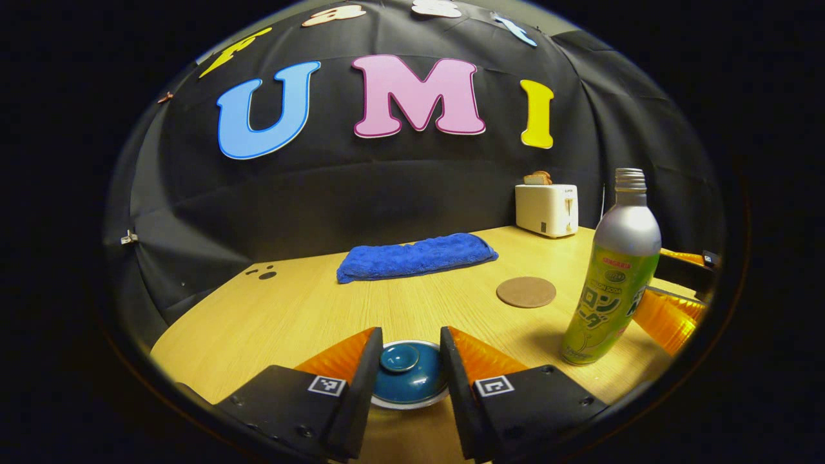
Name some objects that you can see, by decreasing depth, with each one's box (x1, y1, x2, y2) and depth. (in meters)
- bread slice: [523, 171, 552, 185]; 0.551 m
- yellow letter I: [520, 80, 554, 149]; 0.544 m
- white toaster: [515, 184, 578, 238]; 0.493 m
- blue towel: [336, 233, 498, 284]; 0.473 m
- pink letter M: [353, 55, 485, 138]; 0.407 m
- round cork coaster: [496, 276, 556, 308]; 0.278 m
- teal lidded bowl: [372, 340, 449, 410]; 0.103 m

